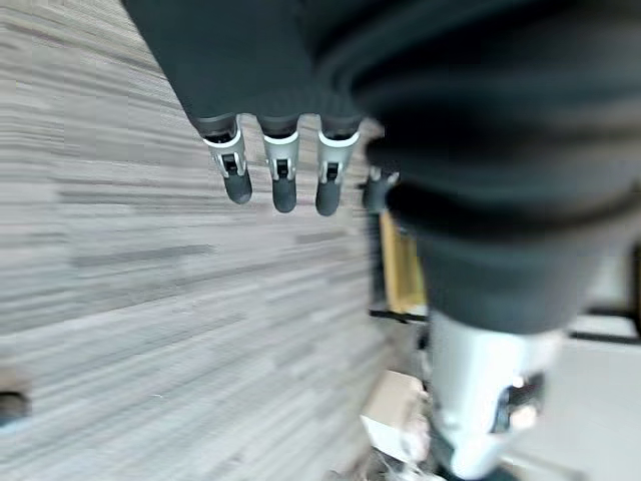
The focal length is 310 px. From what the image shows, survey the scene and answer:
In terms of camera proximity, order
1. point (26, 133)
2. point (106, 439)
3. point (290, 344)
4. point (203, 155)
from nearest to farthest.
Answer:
point (26, 133) → point (106, 439) → point (203, 155) → point (290, 344)

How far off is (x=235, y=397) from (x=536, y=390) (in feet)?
2.786

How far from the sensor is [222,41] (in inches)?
2.38

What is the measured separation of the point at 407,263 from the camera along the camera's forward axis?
4.368ft

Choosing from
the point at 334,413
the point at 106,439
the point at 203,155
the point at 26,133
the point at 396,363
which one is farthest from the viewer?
the point at 396,363

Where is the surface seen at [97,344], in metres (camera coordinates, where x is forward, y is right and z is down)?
(0.557, -0.410, 0.151)

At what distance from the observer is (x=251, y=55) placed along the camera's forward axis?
6.3 centimetres

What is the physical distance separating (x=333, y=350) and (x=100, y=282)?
2.460ft

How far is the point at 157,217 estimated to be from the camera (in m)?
0.637

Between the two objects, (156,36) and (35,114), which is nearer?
(156,36)

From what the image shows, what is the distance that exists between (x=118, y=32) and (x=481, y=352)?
79.4cm

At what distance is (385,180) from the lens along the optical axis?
0.406ft

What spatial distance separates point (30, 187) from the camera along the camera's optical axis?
48.3 cm

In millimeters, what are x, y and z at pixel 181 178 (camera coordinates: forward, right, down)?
(673, -314, -176)

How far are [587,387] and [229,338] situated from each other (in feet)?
5.876

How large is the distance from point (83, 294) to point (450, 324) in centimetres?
65.8

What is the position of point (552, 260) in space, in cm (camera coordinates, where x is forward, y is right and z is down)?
(4.6, 3.4, 0.0)

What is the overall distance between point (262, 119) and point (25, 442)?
2.184ft

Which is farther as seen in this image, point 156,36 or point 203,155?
point 203,155

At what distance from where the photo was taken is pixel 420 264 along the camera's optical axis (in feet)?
0.213

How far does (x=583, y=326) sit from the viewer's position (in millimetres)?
1045

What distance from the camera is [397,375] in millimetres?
1354
